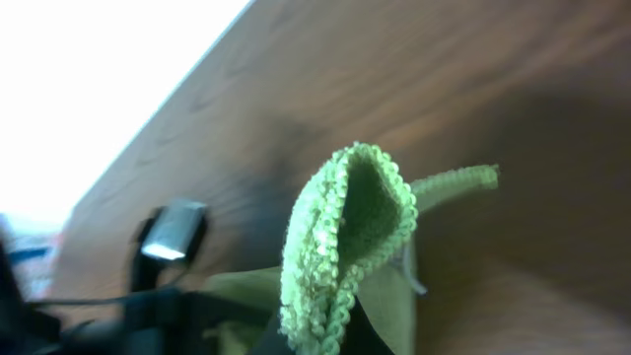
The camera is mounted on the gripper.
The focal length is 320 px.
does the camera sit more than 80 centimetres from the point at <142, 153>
No
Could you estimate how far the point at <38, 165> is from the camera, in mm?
The depth is 759 millimetres.
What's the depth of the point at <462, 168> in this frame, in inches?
Somewhere near 7.0 inches.
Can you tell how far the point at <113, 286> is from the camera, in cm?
The depth is 49.7 centimetres.
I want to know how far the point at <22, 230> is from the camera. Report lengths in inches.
The point at <22, 230> sits about 39.7 inches away.
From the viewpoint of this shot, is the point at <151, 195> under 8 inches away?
No
